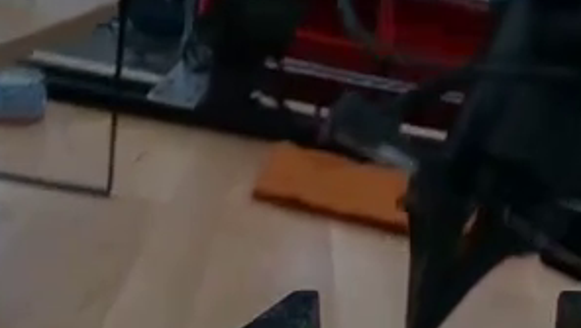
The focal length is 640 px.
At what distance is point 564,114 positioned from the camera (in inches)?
11.42

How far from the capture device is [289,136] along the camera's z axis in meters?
0.68

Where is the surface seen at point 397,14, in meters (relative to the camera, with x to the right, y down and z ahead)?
(0.349, -0.479, 2.054)

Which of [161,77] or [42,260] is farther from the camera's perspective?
[161,77]

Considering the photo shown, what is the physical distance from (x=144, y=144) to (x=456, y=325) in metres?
0.34

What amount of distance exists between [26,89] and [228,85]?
0.626 ft

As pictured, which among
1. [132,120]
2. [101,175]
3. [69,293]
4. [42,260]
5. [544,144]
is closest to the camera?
[544,144]

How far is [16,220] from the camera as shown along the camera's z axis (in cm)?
44.3

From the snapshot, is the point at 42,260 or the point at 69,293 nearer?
the point at 69,293

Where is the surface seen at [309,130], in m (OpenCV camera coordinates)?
(0.022, -0.035, 0.683)

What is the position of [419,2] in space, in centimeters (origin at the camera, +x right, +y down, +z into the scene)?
(41.4, -51.3, 203.1)

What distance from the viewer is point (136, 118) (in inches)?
26.62

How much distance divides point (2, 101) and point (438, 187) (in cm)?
43.5

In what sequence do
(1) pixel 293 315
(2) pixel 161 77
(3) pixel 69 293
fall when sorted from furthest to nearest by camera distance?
(2) pixel 161 77
(3) pixel 69 293
(1) pixel 293 315

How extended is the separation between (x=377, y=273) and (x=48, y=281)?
21.4cm

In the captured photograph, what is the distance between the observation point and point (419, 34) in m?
2.06

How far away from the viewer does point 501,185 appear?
30.7 centimetres

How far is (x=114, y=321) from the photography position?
1.169 feet

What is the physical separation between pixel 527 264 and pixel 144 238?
307 millimetres

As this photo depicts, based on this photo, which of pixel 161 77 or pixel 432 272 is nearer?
pixel 432 272

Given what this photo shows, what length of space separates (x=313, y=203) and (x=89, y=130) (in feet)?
0.74

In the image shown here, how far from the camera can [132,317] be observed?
14.21 inches

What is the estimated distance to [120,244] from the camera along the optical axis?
0.43m
